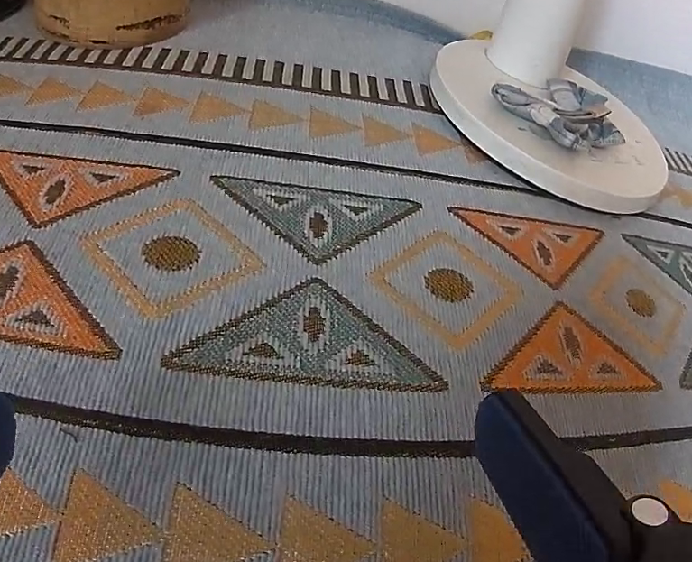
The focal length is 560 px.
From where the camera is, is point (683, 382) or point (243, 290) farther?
point (683, 382)

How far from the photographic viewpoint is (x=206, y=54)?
279mm

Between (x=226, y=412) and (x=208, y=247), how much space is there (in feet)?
0.21

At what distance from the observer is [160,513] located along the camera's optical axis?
12.6cm

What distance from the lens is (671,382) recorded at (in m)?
0.20

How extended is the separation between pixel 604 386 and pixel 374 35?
0.846 feet

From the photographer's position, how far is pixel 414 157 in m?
0.26

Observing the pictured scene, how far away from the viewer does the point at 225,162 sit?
0.22 m

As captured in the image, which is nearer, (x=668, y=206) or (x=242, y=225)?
(x=242, y=225)

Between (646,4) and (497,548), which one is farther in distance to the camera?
(646,4)

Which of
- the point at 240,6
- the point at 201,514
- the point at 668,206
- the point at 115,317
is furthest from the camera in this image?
the point at 240,6

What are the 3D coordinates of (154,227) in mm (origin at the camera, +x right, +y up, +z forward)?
(-67, 19, 188)

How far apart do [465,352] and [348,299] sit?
4.4 cm

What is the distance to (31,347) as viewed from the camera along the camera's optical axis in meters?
0.14

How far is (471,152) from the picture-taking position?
0.893 feet

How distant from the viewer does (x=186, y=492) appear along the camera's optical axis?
13.2cm

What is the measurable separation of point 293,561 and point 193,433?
4.4 centimetres

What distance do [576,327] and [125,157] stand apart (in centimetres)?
19.5

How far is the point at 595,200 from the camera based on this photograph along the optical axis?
25.8 centimetres

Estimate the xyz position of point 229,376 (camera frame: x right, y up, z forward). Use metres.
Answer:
(-0.033, -0.028, 0.158)

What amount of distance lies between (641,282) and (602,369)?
0.07 meters

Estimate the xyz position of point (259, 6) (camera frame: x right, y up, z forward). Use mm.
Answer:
(-52, 180, 330)

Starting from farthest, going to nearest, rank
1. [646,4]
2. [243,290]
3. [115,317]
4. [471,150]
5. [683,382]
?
[646,4] > [471,150] > [683,382] > [243,290] > [115,317]
